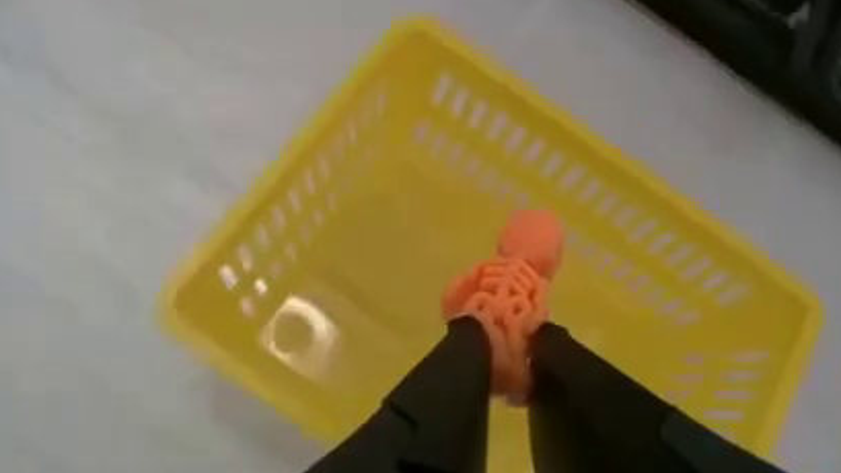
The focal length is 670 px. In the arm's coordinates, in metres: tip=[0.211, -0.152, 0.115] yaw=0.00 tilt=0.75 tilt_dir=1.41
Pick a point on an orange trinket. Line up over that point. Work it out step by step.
Orange trinket: at (506, 276)
Where the gripper would land: (423, 424)
Gap right in the image ≈ 0.001 m
Gap up in the image ≈ 0.013 m
Image right, in the arm's axes = (cos(yaw), sin(yaw)) = (cos(0.00), sin(0.00)) = (1.000, 0.000)
Image up, in the arm's axes = (-sin(yaw), cos(yaw)) = (0.000, 1.000)
Move = gap right * image right + gap up * image up = 0.001 * (1.000, 0.000) + 0.013 * (0.000, 1.000) = (0.001, 0.013) m
Target = tip + move = (0.211, -0.152) + (0.001, 0.013) = (0.212, -0.139) m
Length of the move = sqrt(0.001^2 + 0.013^2) = 0.013 m
Lined up to begin with (within 0.02 m)? 0.013 < 0.02, so yes
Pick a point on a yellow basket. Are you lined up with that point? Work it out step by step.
Yellow basket: at (397, 235)
Where the gripper would land: (423, 424)
Gap right in the image ≈ -0.010 m
Gap up in the image ≈ 0.062 m
Image right, in the arm's axes = (cos(yaw), sin(yaw)) = (cos(0.00), sin(0.00)) = (1.000, 0.000)
Image up, in the arm's axes = (-sin(yaw), cos(yaw)) = (0.000, 1.000)
Move = gap right * image right + gap up * image up = -0.010 * (1.000, 0.000) + 0.062 * (0.000, 1.000) = (-0.010, 0.062) m
Target = tip + move = (0.211, -0.152) + (-0.010, 0.062) = (0.201, -0.090) m
Length of the move = sqrt((-0.010)^2 + 0.062^2) = 0.063 m
Lined up (within 0.02 m)? 0.063 >= 0.02, so no
